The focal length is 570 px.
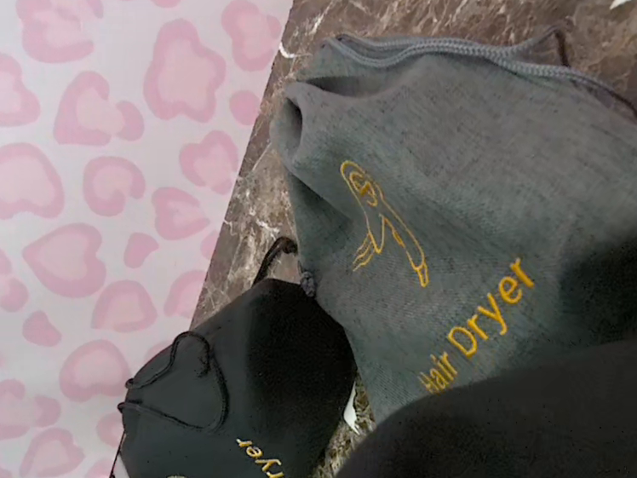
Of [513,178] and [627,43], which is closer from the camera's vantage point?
[513,178]

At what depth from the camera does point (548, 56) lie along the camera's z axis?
288mm

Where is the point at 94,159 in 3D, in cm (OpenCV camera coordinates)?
(-21.7, -6.6, 60.8)

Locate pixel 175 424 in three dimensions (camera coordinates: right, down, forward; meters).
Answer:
(-0.085, 0.106, 0.342)

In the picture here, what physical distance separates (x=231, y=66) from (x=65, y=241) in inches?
9.42

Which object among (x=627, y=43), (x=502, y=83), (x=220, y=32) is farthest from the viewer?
(x=220, y=32)

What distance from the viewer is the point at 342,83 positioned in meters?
0.272

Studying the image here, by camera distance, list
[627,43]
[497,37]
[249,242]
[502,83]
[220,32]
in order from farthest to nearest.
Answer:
1. [220,32]
2. [249,242]
3. [497,37]
4. [627,43]
5. [502,83]

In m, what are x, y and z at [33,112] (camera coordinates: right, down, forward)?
(-0.258, -0.101, 0.580)

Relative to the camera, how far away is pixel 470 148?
8.17 inches

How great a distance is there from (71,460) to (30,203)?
0.884 ft

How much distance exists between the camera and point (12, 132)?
0.575 meters

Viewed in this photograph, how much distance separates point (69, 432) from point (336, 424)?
1.393 feet

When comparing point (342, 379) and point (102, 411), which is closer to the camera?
point (342, 379)

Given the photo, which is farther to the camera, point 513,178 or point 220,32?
point 220,32

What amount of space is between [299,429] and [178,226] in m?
0.375

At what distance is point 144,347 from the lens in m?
0.662

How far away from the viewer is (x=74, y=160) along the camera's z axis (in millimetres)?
600

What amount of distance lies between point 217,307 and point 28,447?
0.277 meters

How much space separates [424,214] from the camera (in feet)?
0.721

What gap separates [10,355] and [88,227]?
5.74 inches

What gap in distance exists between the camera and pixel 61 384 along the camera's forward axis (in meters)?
0.630

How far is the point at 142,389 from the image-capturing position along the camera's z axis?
383 millimetres
